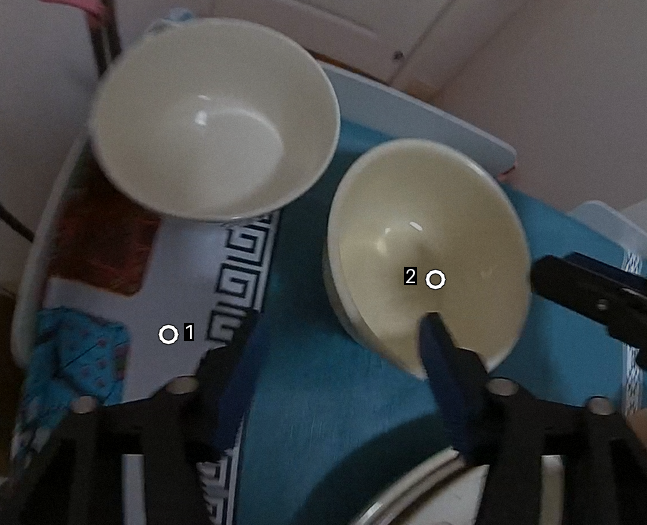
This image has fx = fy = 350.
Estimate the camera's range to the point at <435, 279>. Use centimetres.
~19.4cm
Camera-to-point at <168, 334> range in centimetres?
~15.7cm
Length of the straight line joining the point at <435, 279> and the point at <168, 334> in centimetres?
~14.6cm
